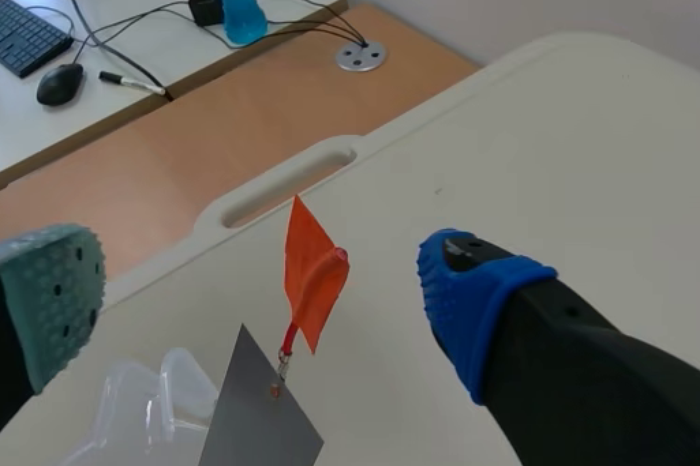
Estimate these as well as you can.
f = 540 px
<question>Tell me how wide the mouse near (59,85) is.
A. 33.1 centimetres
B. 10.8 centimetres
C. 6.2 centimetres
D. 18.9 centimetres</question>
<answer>C</answer>
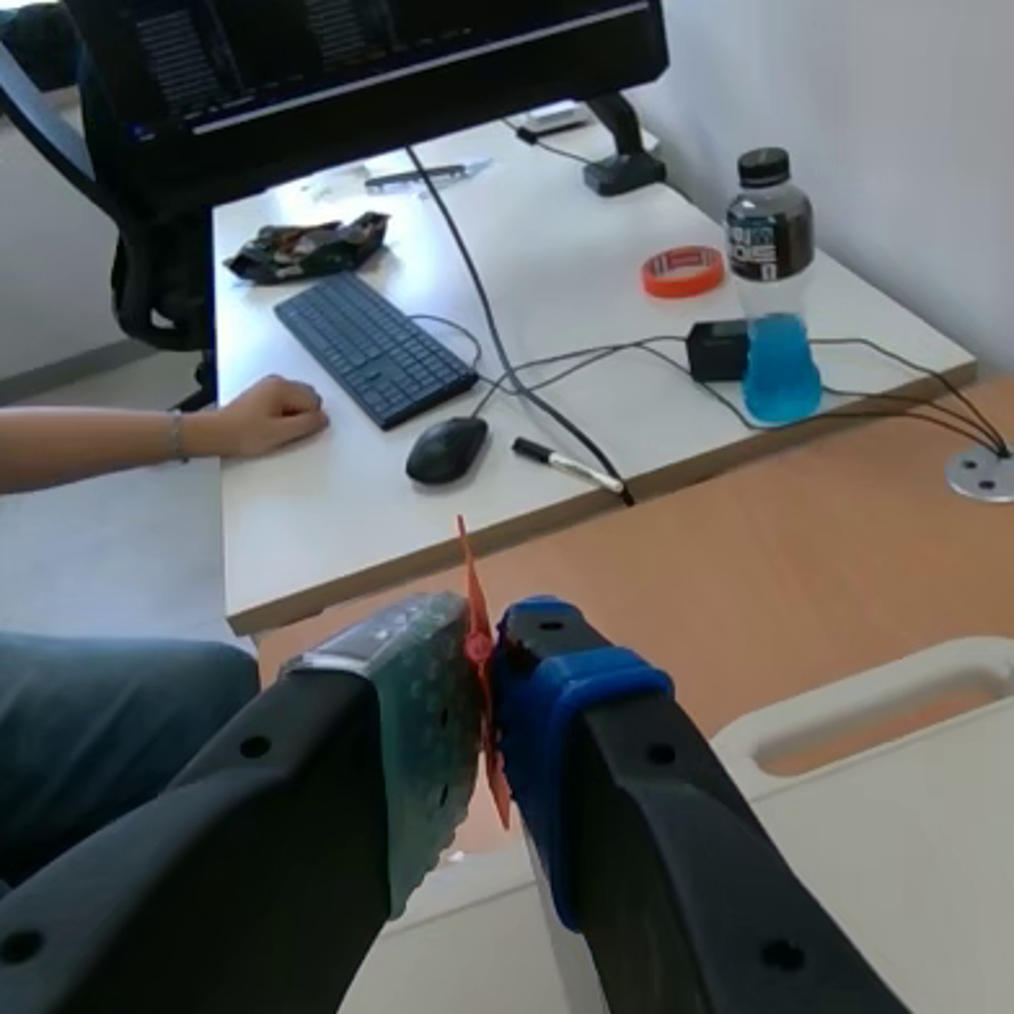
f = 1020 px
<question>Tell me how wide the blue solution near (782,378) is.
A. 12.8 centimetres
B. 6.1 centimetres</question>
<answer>B</answer>
